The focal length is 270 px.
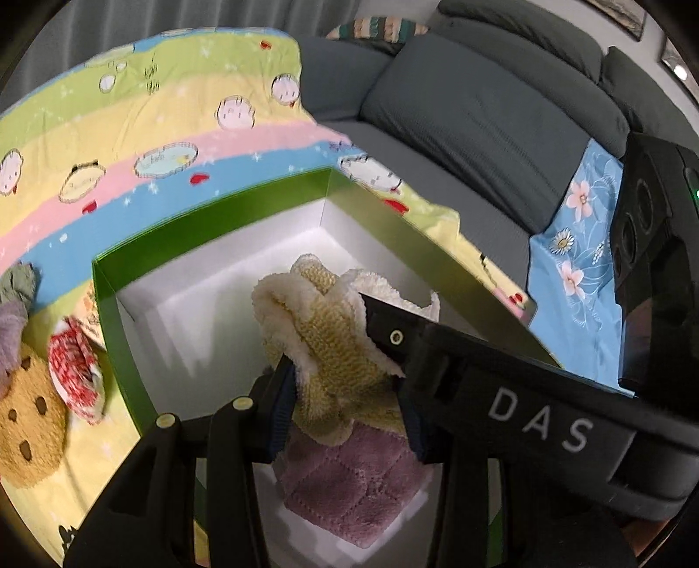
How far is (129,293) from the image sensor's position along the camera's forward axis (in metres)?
0.14

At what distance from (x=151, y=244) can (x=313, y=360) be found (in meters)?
0.13

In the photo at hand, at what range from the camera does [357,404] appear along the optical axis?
3.96 inches

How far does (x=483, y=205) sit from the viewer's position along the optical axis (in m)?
0.49

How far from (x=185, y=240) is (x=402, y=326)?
15.1 centimetres

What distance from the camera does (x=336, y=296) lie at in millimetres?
104

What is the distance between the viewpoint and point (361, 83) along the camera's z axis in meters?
0.57

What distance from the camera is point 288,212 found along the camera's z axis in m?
0.21

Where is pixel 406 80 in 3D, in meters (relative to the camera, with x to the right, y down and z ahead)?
(0.140, -0.516, 0.516)

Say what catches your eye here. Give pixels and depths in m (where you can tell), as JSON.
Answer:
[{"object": "striped cartoon blanket", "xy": [131, 131]}, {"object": "cookie plush", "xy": [26, 433]}, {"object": "grey sofa", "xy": [481, 109], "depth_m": 0.457}, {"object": "folded mauve quilted cloth", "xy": [350, 481], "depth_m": 0.119}]

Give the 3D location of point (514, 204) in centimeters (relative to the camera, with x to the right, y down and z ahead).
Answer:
(35.1, -17.6, 47.7)

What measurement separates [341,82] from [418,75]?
19.6 cm

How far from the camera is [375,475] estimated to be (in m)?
0.12

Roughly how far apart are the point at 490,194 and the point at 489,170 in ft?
0.18

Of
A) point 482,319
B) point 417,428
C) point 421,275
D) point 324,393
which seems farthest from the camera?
point 421,275

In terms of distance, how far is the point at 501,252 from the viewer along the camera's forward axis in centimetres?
38.7

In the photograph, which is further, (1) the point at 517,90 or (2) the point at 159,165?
(1) the point at 517,90

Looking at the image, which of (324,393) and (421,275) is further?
(421,275)
